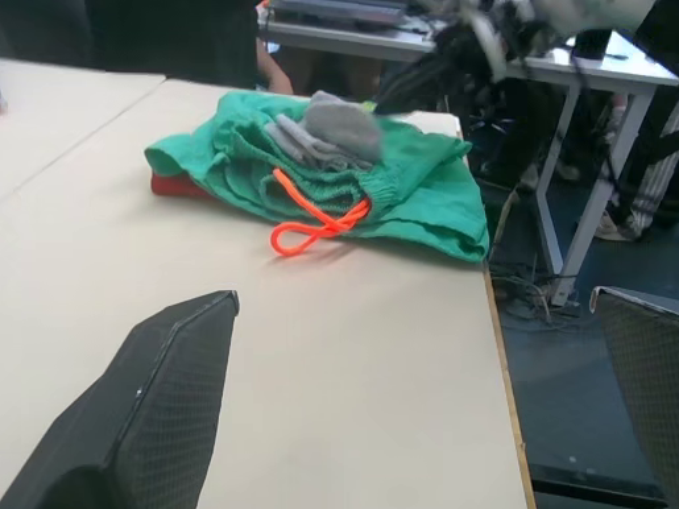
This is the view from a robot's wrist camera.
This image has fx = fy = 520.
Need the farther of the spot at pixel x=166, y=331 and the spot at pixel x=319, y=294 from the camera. the spot at pixel x=319, y=294
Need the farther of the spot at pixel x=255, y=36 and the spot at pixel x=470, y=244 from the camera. the spot at pixel x=255, y=36
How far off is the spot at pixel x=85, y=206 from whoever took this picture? 0.429 m
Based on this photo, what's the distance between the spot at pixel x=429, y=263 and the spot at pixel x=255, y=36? 0.705 m
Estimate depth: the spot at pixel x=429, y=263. 0.385 m
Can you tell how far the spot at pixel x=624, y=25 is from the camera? 0.383 m
